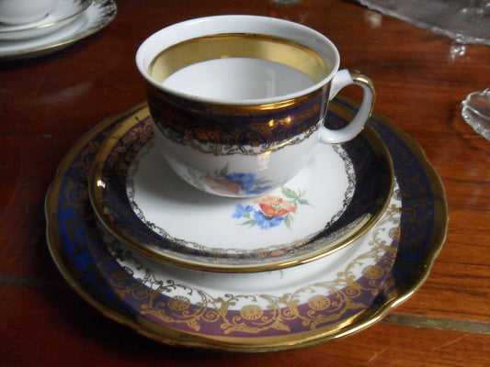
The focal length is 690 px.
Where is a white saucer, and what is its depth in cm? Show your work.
Position in the image: (233, 221)
Edge pixels: (92, 202), (384, 207)
Size in the image = sqrt((384 - 92)^2 + (207 - 202)^2) = 292 px
Actual size ≈ 13.8 cm
Distance = focal length * actual size / size in the image = 690 * 13.8 / 292 = 32.6 cm
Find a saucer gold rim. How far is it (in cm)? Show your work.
Position in the image: (223, 264)
Edge pixels: (91, 201), (375, 223)
Size in the image = sqrt((375 - 91)^2 + (223 - 201)^2) = 285 px
Actual size ≈ 12.2 cm
Distance = focal length * actual size / size in the image = 690 * 12.2 / 285 = 29.5 cm
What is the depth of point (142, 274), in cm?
29.8
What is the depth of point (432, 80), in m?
0.467
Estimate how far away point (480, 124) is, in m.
0.411
